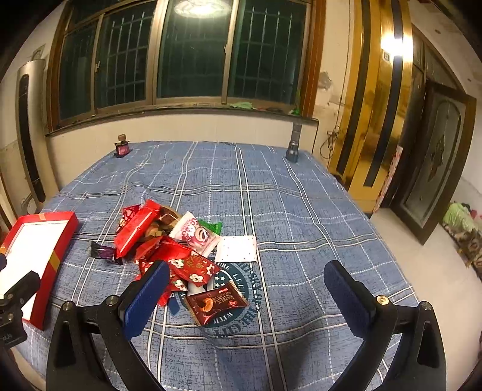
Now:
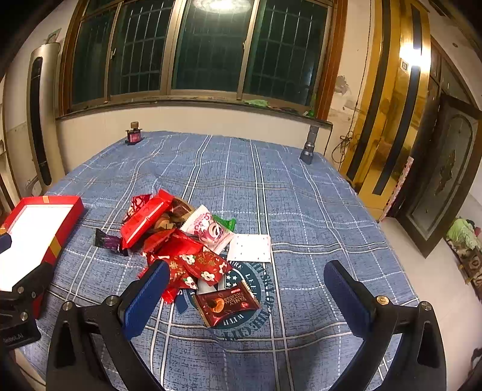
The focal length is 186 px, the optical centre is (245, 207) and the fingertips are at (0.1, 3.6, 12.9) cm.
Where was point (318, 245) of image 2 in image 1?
[304, 242]
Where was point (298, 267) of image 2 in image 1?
[285, 265]
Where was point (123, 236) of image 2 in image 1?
[117, 246]
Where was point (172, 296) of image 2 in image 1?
[165, 299]
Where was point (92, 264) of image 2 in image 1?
[90, 274]
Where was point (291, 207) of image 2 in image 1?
[276, 207]
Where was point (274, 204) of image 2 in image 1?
[259, 205]
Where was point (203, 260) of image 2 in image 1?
[191, 263]
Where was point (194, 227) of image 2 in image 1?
[182, 233]
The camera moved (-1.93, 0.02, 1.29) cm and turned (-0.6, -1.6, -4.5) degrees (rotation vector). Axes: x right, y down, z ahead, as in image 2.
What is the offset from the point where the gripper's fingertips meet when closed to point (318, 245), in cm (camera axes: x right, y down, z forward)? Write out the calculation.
Match in image 1: (304, 242)
Lens distortion: too large to triangulate
Depth: about 31.8 cm
Right of the camera: about 13.3 cm
Down from the camera: about 7.0 cm
Offset = (right, down, depth) - fingertips = (13.3, 7.0, 31.8) - (0.1, 3.6, 12.9) = (13.2, 3.4, 18.9) cm
Between the fingers? no
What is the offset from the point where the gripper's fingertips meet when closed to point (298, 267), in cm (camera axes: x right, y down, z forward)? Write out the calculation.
Match in image 1: (285, 265)
Lens distortion: too large to triangulate
Depth: about 27.5 cm
Right of the camera: about 8.3 cm
Down from the camera: about 9.6 cm
Offset = (right, down, depth) - fingertips = (8.3, 9.6, 27.5) - (0.1, 3.6, 12.9) = (8.2, 6.0, 14.6) cm
Between the fingers? no
